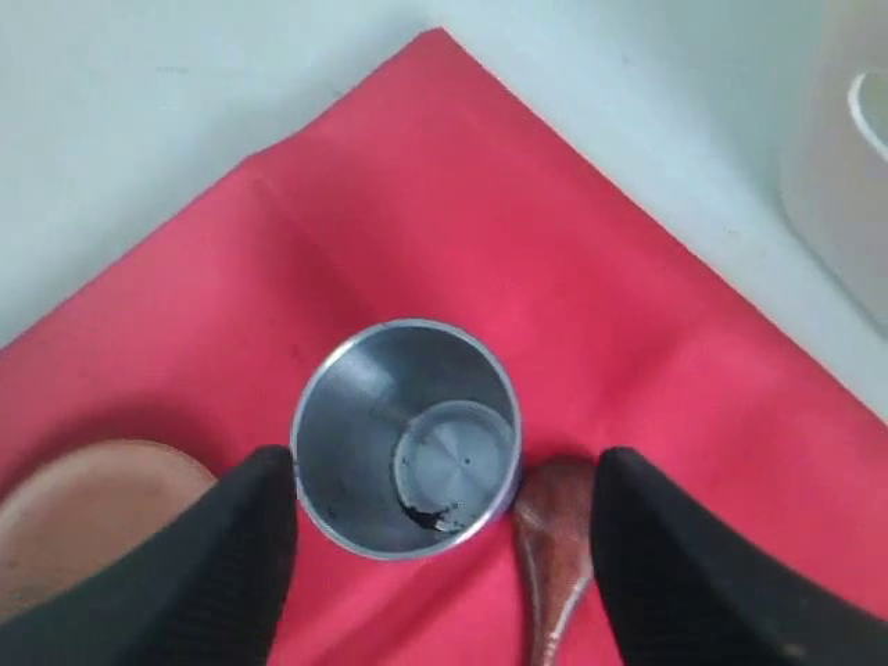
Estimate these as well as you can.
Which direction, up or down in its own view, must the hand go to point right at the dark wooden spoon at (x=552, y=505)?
down
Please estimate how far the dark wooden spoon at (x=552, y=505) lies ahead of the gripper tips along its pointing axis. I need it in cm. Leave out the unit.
12.3
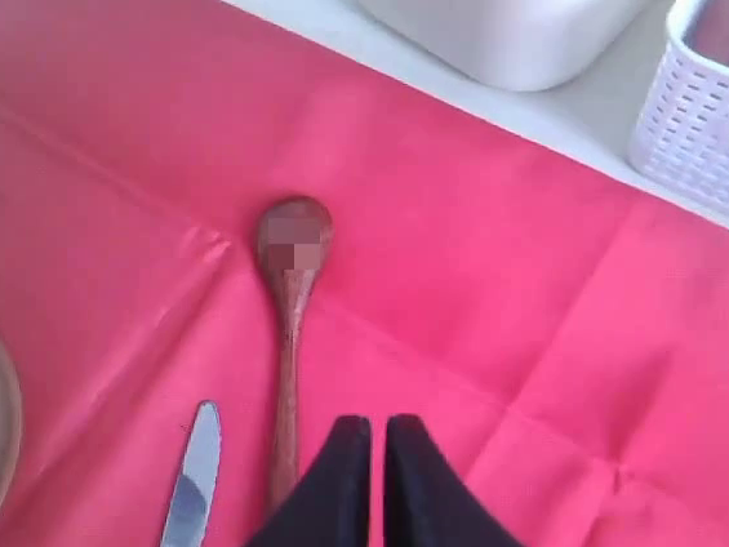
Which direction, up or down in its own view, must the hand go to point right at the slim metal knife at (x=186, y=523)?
down
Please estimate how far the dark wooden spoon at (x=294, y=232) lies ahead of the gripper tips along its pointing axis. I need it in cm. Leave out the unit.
19.8
